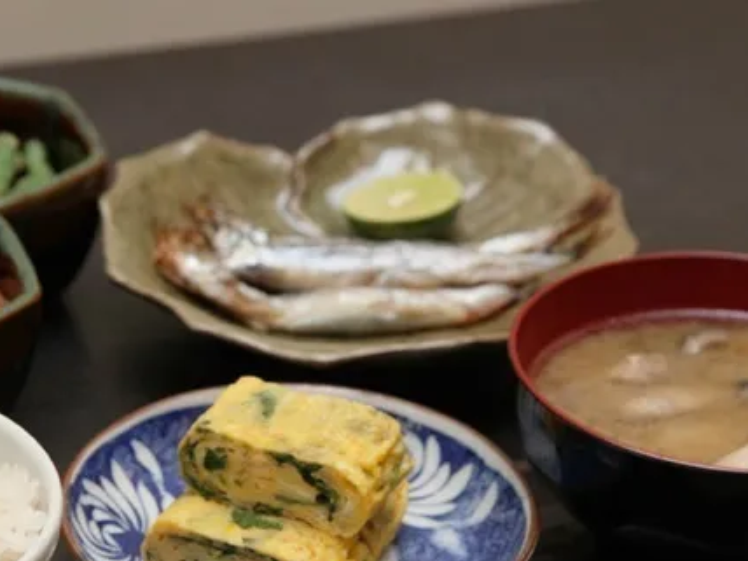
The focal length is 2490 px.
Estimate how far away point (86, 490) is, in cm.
66.3
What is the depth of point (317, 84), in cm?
96.5
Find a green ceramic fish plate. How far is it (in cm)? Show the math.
Pixel: (311, 201)
Edge pixels: (107, 228), (616, 196)
Size in pixels = sqrt((616 - 107)**2 + (228 - 196)**2) = 510 px
Physical size ~ 17.1 cm
Depth = focal length * physical size / size in pixels = 2490 * 17.1 / 510 = 83.5 cm
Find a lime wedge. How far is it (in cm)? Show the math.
Pixel: (404, 205)
Edge pixels: (345, 212), (462, 198)
Size in pixels = sqrt((462 - 345)**2 + (212 - 198)**2) = 118 px
Physical size ~ 3.9 cm
Depth = focal length * physical size / size in pixels = 2490 * 3.9 / 118 = 82.3 cm
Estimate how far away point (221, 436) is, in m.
0.628
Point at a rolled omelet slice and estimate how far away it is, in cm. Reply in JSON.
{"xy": [264, 560], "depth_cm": 61.6}
